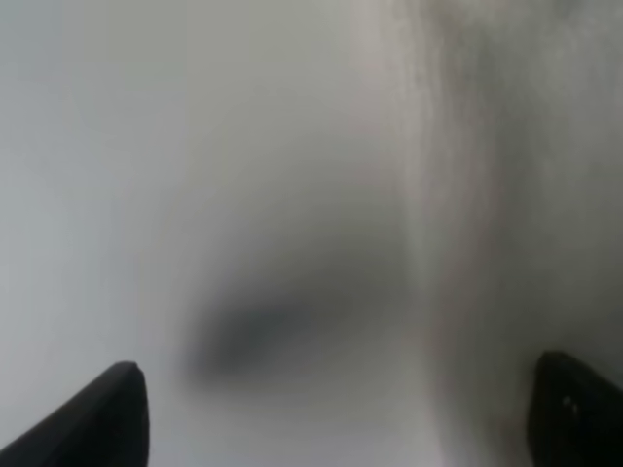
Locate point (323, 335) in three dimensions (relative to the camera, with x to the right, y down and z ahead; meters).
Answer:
(0.003, 0.023, 0.131)

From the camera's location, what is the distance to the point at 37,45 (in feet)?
0.433

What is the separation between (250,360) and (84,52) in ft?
0.257

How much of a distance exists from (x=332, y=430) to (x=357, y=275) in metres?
0.036

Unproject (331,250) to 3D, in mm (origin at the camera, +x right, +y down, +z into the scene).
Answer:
(5, 4, 128)

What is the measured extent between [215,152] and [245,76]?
0.70 inches

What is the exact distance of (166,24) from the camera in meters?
0.131

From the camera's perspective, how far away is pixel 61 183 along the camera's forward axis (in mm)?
137

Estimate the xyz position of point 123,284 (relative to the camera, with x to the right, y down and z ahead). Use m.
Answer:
(-0.044, 0.013, 0.142)

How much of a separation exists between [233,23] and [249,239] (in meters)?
0.047

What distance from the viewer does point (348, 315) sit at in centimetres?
12.9

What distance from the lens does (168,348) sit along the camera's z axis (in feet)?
0.457

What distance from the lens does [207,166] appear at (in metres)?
0.133

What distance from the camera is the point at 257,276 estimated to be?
13.2 cm

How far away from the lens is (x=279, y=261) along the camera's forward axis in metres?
0.130

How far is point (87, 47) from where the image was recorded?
13.2 centimetres

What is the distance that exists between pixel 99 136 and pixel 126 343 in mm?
50

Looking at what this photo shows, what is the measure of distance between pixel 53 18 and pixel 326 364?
9.7 centimetres
